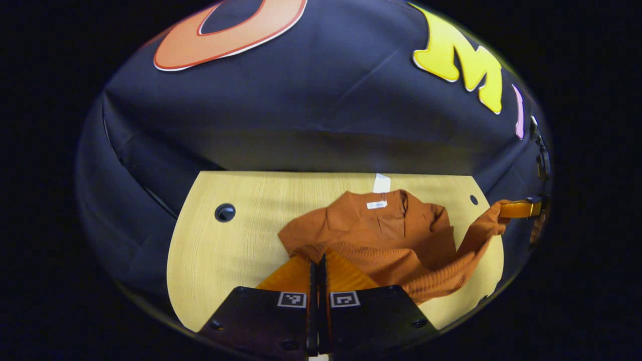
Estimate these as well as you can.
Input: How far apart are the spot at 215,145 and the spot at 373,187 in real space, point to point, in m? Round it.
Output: 0.45 meters
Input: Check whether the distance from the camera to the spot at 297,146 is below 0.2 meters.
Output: No
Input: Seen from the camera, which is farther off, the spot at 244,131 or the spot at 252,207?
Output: The spot at 252,207
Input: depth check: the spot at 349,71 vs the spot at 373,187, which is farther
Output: The spot at 373,187
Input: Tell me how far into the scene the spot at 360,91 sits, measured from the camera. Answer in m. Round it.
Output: 0.23 meters
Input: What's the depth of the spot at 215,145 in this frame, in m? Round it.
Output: 0.32 meters
